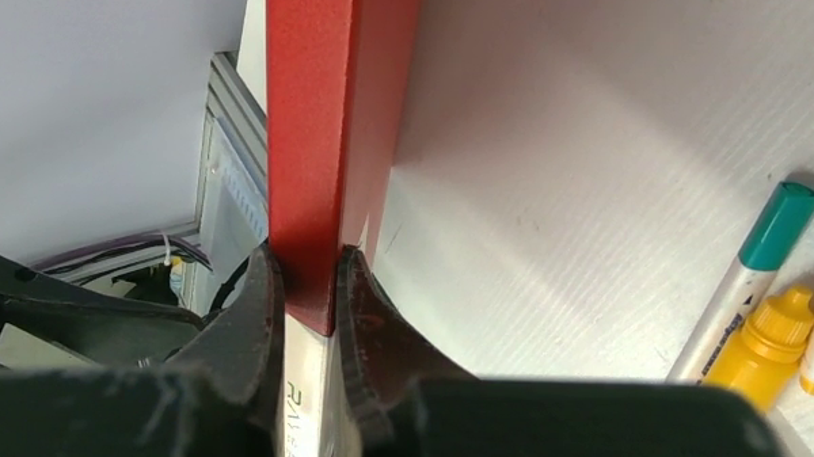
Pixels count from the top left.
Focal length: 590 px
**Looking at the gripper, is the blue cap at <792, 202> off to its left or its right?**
right

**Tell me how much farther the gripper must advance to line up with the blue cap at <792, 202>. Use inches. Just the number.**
1.3

